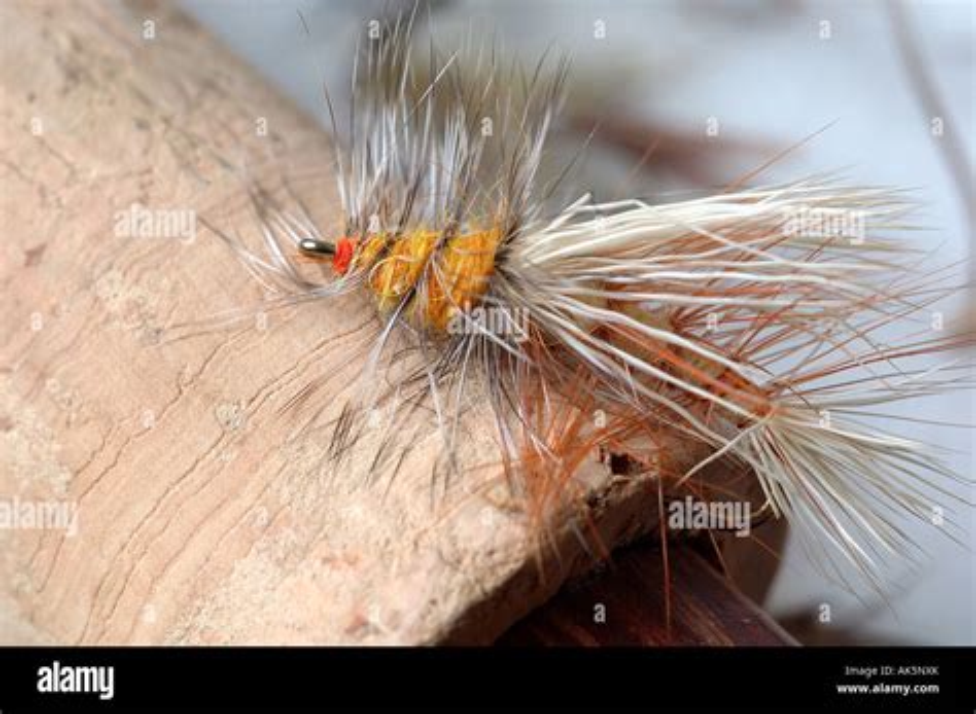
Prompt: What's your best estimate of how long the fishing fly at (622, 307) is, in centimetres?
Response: 3.7 cm

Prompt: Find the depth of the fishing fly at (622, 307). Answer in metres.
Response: 0.085 m

